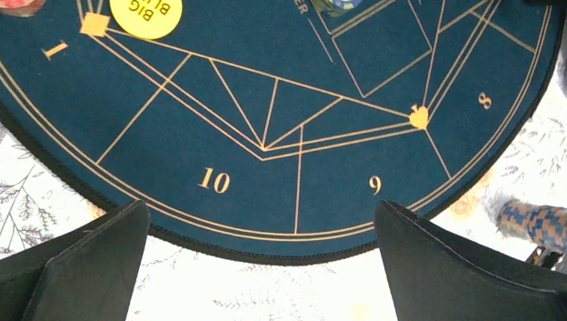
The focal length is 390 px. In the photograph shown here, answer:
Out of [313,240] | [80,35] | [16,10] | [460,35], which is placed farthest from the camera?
[460,35]

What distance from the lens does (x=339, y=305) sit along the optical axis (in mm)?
360

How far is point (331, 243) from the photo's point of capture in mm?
349

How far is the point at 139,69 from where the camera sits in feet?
0.941

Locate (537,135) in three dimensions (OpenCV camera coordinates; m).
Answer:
(0.276, -0.028, 0.432)

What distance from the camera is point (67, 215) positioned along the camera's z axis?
0.919ft

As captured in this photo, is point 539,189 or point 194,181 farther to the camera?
point 539,189

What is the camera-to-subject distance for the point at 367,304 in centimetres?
37.0

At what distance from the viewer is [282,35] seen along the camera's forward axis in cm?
32.3

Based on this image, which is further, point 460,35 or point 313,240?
point 460,35

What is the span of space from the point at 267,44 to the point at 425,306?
0.846 feet

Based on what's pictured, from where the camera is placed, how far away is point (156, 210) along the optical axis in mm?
297

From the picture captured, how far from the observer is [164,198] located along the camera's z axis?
0.299 meters

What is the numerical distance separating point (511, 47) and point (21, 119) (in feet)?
1.472

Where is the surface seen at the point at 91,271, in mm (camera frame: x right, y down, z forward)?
(-49, 29, 98)

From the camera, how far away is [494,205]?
1.365ft

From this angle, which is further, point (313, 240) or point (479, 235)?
point (479, 235)

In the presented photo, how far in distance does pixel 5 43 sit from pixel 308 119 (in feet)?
0.753

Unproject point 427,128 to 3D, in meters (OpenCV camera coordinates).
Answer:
(0.137, -0.030, 0.376)

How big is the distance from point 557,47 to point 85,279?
500 mm

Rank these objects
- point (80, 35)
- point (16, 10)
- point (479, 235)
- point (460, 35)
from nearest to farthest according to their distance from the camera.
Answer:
point (16, 10) → point (80, 35) → point (460, 35) → point (479, 235)

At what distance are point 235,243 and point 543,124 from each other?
1.179ft

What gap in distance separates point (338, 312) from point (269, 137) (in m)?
0.173
